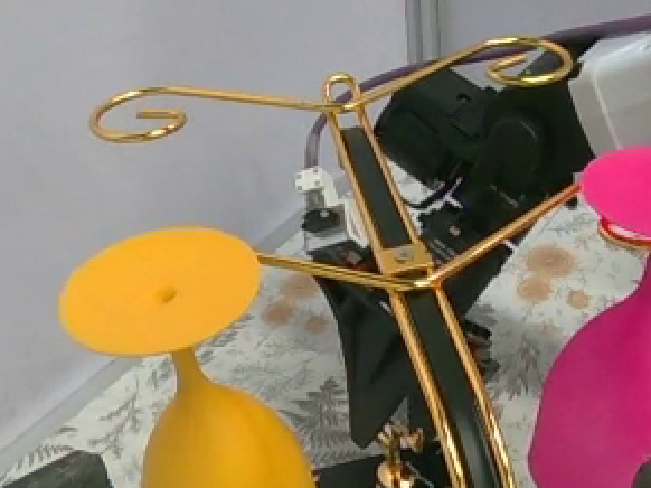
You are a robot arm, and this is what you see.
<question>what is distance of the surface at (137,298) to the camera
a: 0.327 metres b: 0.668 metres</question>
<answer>a: 0.327 metres</answer>
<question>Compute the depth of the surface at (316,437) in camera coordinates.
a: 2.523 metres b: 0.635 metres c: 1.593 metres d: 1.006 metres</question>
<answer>b: 0.635 metres</answer>
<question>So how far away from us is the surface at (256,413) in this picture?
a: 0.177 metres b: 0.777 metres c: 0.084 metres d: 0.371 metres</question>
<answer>d: 0.371 metres</answer>
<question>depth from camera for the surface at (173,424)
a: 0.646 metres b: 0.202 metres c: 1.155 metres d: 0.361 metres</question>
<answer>d: 0.361 metres</answer>
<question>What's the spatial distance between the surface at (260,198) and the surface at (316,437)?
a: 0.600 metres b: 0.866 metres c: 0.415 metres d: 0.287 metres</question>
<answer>d: 0.287 metres</answer>
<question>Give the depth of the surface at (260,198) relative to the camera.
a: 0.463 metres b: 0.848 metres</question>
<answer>b: 0.848 metres</answer>
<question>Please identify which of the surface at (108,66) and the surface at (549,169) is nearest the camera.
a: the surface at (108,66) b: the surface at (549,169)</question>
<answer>b: the surface at (549,169)</answer>
